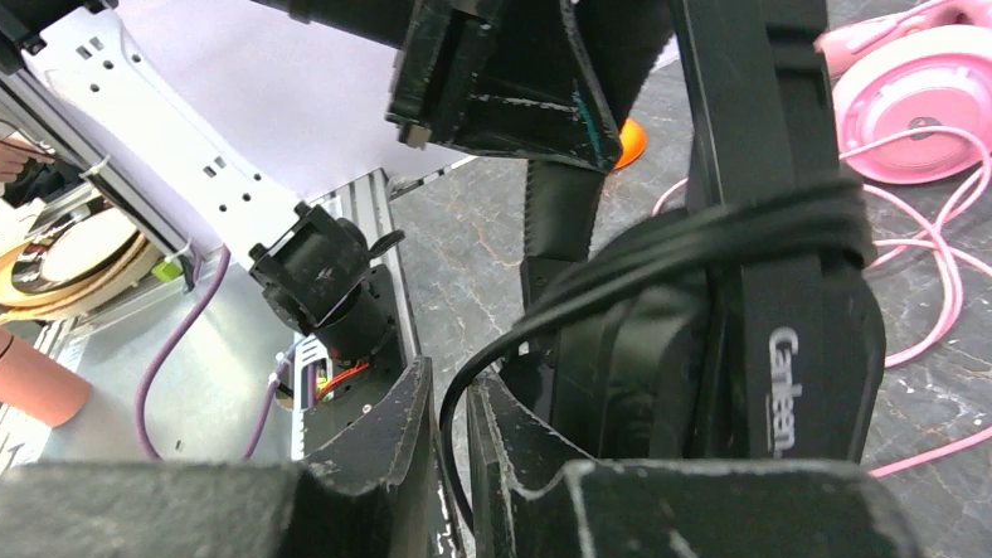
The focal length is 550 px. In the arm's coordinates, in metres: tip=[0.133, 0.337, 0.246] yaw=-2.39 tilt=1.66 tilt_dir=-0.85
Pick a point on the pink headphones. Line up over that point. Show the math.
Pink headphones: at (908, 59)
Spot straight below the gripper: below the image
Offset right in the image ≈ 0.267 m
Offset up in the image ≈ 0.268 m
Image right, in the arm's axes = (cos(yaw), sin(yaw)) = (cos(-2.39), sin(-2.39)) = (-0.731, -0.683)
Image up, in the arm's axes = (-sin(yaw), cos(yaw)) = (0.683, -0.731)
Move = offset right * image right + offset up * image up = 0.267 * (-0.731, -0.683) + 0.268 * (0.683, -0.731) = (-0.012, -0.378) m
Target = tip + move = (0.133, 0.337) + (-0.012, -0.378) = (0.121, -0.041) m
Distance to move = sqrt((-0.012)^2 + (-0.378)^2) = 0.378 m
Already lined up (within 0.02 m)? 0.378 >= 0.02, so no
